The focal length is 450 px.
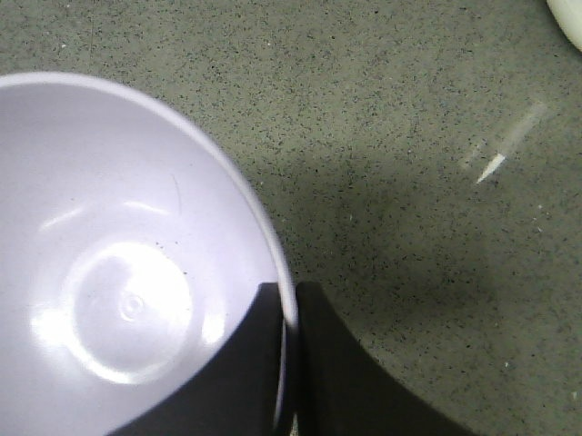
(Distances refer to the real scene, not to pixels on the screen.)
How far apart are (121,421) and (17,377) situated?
1.48 inches

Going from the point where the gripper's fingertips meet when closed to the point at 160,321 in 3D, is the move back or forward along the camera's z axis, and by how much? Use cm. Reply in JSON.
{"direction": "forward", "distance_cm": 3.2}

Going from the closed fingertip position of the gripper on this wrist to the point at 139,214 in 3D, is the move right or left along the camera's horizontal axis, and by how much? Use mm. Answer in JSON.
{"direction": "left", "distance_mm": 51}

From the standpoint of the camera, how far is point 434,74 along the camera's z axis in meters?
0.396

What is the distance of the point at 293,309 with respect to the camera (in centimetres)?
10.3

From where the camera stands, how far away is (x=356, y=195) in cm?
36.2

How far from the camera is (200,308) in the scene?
0.151 meters

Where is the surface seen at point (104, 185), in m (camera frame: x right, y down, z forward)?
(-0.061, -0.006, 0.150)

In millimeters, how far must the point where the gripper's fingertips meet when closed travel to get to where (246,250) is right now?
28

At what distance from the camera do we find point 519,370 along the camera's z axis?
0.314 metres

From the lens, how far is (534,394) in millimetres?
309

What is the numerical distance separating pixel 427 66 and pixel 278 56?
0.132 m

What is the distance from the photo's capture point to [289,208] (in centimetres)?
35.9

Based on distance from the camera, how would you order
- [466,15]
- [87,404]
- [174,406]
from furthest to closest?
[466,15]
[87,404]
[174,406]

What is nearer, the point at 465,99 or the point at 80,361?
the point at 80,361

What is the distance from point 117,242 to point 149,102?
56mm

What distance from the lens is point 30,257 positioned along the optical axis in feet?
0.508

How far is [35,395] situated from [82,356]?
18mm

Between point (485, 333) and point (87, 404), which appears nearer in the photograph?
point (87, 404)

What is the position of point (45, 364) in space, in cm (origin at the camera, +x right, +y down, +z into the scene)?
(-8.2, 5.4, 15.3)

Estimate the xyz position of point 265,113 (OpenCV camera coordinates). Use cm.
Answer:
(-2.1, -7.8, 38.9)

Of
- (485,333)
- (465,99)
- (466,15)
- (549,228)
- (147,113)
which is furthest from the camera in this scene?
(466,15)

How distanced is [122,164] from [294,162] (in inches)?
9.26

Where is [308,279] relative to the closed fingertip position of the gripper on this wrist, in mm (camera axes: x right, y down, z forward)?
(14, 27, 221)

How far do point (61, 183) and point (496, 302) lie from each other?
299mm

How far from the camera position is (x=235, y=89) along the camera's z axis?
399mm

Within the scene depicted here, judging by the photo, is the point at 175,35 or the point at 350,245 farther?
the point at 175,35
